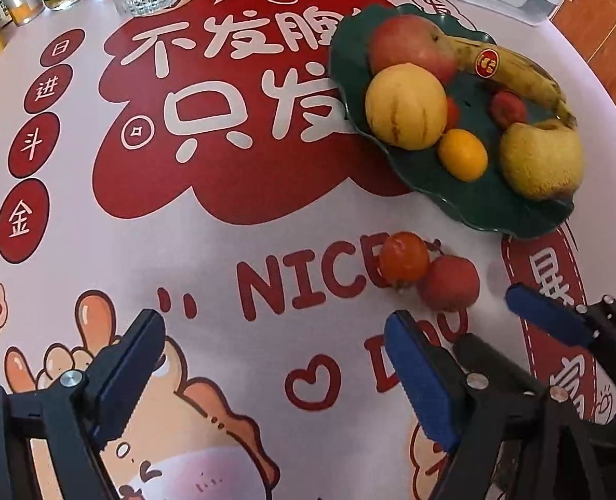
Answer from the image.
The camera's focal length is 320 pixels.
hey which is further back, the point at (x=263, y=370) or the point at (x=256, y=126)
The point at (x=256, y=126).
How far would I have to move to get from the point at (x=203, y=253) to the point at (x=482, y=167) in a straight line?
18.1 cm.
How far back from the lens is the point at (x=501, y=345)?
17.6 cm.
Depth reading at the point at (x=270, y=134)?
19.5 cm.
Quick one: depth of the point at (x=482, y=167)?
18.2 cm.
